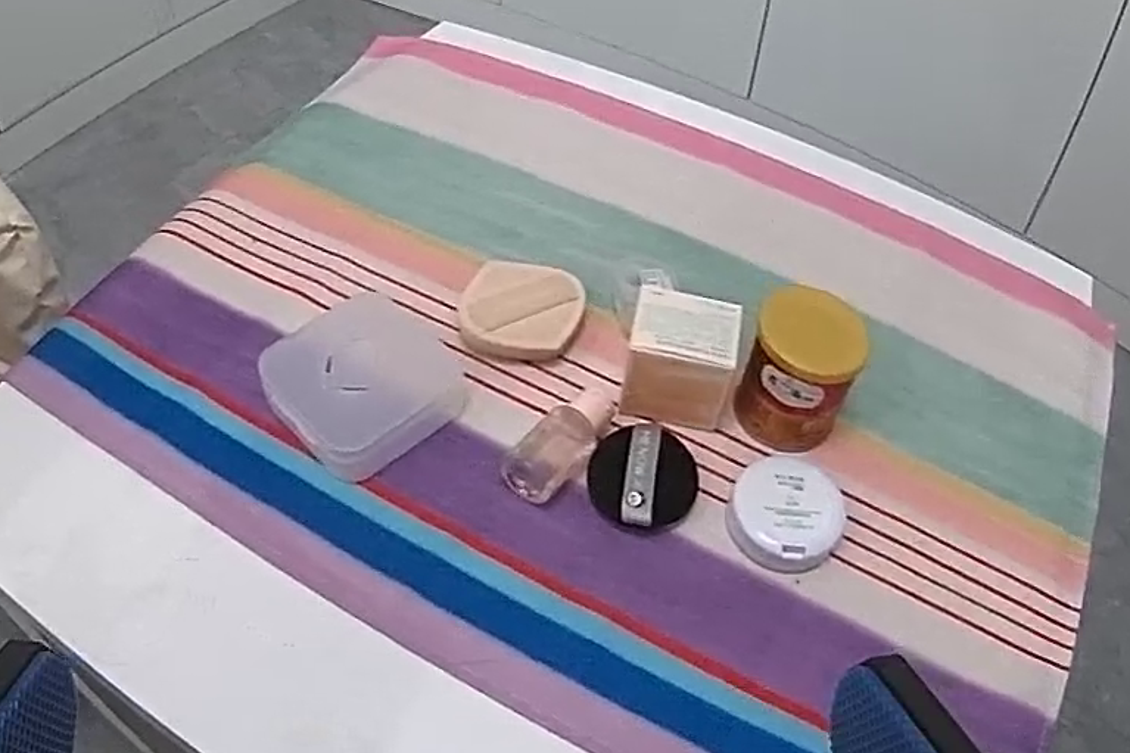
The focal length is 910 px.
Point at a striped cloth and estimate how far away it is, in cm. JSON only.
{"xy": [931, 349], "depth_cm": 48.2}
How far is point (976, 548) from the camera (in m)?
0.398
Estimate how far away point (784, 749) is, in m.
0.343
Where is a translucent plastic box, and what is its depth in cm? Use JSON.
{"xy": [361, 383], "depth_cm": 43.6}
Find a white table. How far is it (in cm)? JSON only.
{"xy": [369, 687], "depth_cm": 36.8}
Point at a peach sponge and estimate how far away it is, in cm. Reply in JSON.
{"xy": [517, 310], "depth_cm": 47.7}
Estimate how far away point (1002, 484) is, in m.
0.422
